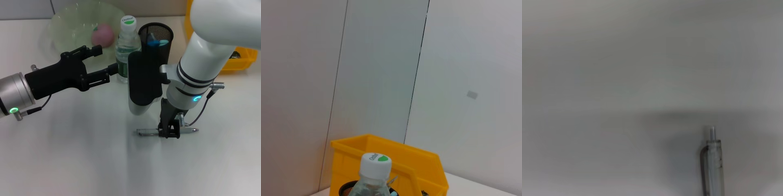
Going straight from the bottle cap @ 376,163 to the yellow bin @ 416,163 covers 0.331 metres.
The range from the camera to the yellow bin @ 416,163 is 0.559 metres.
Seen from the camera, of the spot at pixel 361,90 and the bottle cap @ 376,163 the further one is the spot at pixel 361,90.
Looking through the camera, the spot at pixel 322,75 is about 0.489 metres away.
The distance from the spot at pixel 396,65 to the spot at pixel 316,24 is 0.337 metres.
